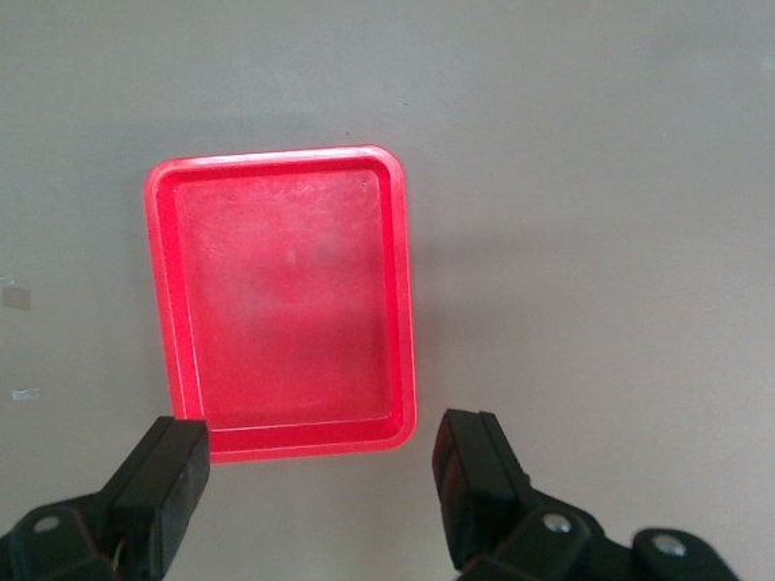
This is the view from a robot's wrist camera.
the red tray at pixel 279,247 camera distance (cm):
56.7
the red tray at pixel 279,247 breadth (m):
0.264
